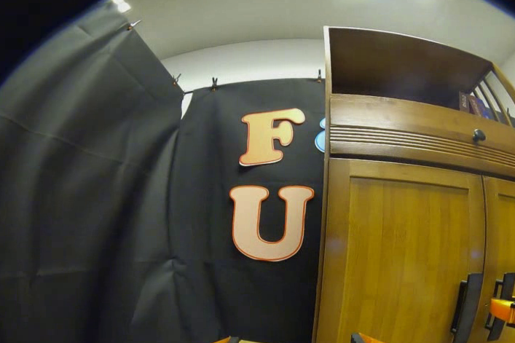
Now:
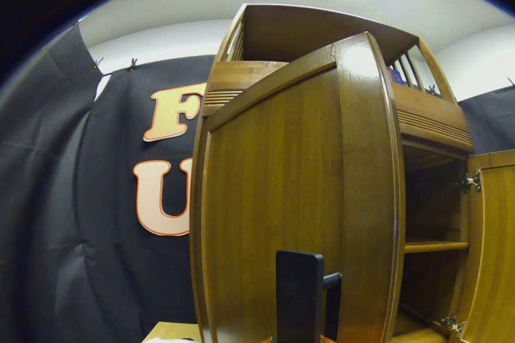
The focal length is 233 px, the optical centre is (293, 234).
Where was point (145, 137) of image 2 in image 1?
[241, 161]
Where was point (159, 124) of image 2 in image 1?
[254, 149]
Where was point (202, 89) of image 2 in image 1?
[298, 117]
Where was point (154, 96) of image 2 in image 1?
[244, 119]
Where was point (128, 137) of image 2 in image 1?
[222, 159]
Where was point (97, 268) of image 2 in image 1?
[185, 283]
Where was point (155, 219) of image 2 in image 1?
[251, 243]
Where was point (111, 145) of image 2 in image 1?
[203, 166]
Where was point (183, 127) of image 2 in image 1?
[279, 153]
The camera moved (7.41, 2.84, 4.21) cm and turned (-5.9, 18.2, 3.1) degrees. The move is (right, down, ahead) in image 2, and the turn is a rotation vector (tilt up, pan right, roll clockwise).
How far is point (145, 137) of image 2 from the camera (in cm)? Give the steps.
In image 1: (241, 161)
Lens distortion: too large to triangulate
Depth by eye: about 67.8 cm
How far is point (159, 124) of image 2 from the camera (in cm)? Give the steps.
In image 1: (254, 149)
Lens distortion: too large to triangulate
Depth by eye: about 68.4 cm
